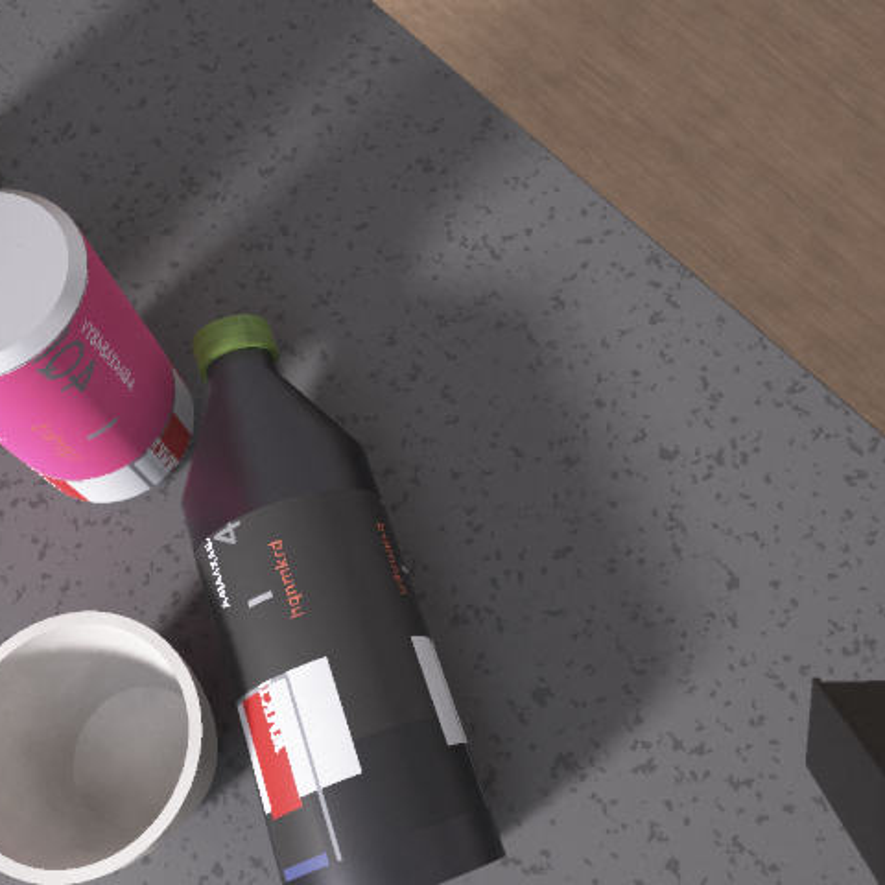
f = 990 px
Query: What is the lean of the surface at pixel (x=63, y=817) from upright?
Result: 13 deg.
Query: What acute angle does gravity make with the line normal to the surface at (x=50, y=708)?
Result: 78 deg.
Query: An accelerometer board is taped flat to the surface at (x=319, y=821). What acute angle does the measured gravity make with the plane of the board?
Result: 67 deg.
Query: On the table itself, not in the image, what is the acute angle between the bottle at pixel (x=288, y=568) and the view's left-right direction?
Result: 70 deg.
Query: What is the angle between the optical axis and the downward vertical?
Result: 21 deg.
